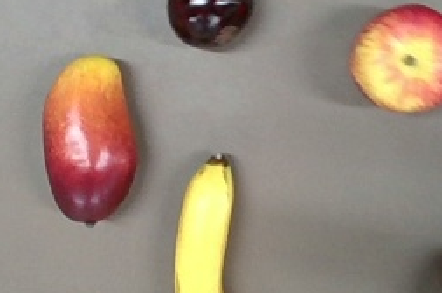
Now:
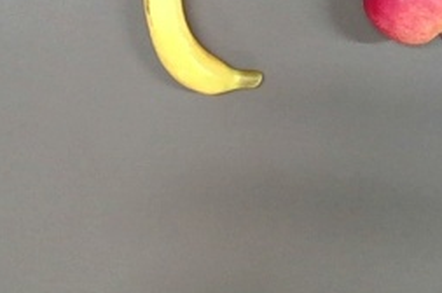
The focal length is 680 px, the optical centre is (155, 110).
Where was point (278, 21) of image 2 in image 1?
out of view
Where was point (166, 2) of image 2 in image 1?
[201, 289]
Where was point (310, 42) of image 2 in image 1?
out of view
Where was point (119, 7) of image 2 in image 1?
[147, 278]
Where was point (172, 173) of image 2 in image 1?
out of view
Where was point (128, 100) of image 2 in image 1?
out of view
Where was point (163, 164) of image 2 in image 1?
out of view
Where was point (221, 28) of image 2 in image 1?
out of view
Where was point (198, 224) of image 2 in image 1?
out of view
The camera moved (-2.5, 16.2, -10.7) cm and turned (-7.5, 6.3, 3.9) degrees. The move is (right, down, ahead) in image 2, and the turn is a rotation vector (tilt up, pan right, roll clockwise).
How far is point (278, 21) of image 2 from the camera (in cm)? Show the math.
Match in image 1: out of view, so can't triangulate
Depth by eye ≈ 64.3 cm
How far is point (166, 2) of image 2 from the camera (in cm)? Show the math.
Match in image 1: (201, 289)
Lens distortion: small
Corrected for the turn = (201, 289) rotated by (7.5, -6.3, -3.9) degrees = (135, 195)
Parallax in y = 195 - 2 = 193 px
Pixels from centre = 195 - 110 = 85 px
Depth = (focal length * move down - pixels from centre * move ahead) / parallax = (680 * 16.2 - 85 * (-10.7)) / 193 = (11016 - (-909.5)) / 193 = 11925.5 / 193 = 61.8 cm
